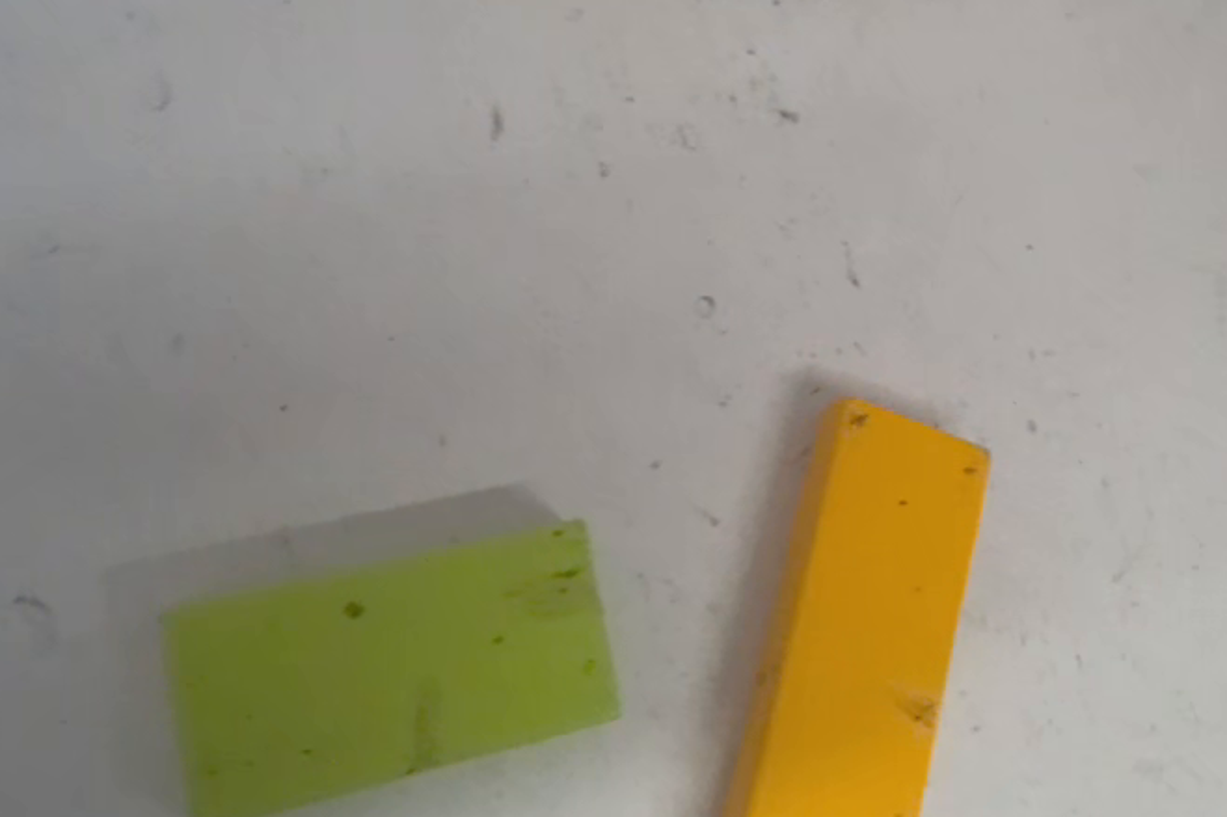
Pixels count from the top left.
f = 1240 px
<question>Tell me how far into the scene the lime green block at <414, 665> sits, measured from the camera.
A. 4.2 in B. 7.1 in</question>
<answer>B</answer>
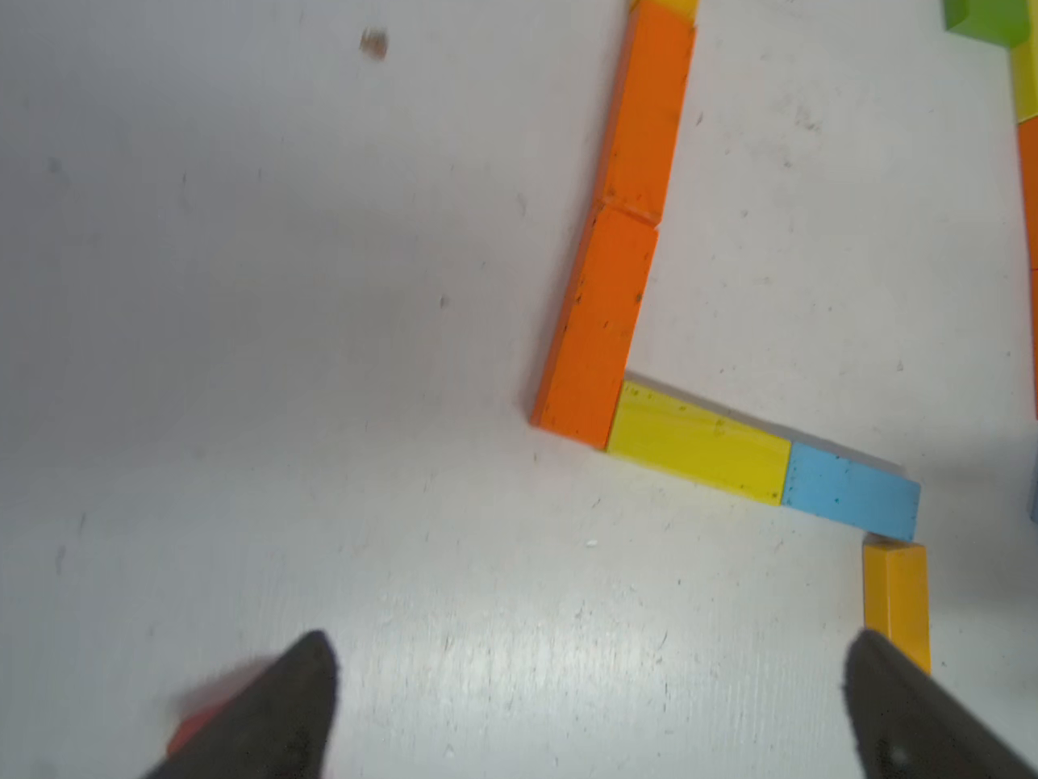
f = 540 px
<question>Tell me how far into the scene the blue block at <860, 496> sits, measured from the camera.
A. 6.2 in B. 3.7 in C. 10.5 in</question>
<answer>C</answer>
